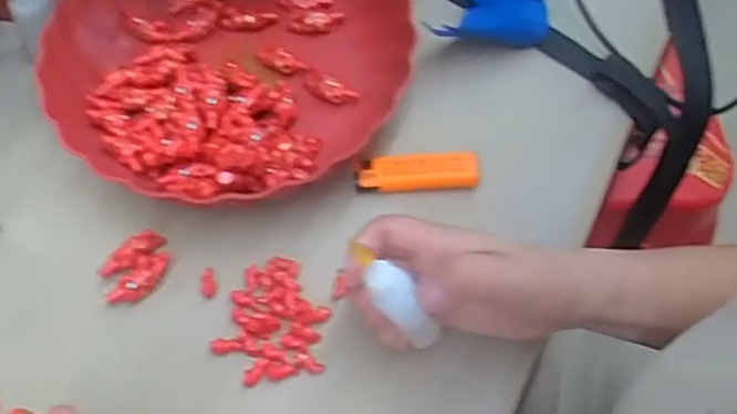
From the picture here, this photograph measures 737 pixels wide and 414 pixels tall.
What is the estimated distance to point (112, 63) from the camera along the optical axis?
0.509m

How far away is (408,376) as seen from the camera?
41.6cm

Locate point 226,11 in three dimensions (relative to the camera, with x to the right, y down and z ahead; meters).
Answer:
(-0.106, -0.146, 0.530)

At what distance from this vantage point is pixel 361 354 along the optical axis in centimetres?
41.8

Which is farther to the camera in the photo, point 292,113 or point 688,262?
point 292,113

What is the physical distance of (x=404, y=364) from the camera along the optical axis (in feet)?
1.370

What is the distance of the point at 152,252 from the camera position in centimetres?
42.8

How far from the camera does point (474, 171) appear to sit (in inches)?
18.08

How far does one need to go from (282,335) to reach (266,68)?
20.4cm

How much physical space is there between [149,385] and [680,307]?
11.70 inches

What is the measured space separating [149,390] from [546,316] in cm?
22.3

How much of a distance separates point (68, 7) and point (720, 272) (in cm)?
45.5

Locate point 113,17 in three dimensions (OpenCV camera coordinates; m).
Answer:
(-0.188, -0.140, 0.522)

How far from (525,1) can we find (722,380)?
34.3cm

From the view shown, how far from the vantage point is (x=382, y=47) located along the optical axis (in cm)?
50.4

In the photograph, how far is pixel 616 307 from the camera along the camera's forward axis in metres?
0.383

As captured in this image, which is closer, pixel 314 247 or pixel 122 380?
pixel 122 380

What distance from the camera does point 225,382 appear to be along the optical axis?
1.338 ft

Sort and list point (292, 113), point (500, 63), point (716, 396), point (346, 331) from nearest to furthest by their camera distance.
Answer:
point (716, 396) → point (346, 331) → point (292, 113) → point (500, 63)

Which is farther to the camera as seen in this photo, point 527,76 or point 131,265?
point 527,76

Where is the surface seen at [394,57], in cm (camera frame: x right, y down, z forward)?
(1.8, -10.2, 48.4)

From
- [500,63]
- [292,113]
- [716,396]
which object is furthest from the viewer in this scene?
[500,63]

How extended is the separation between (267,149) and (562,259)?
194 millimetres
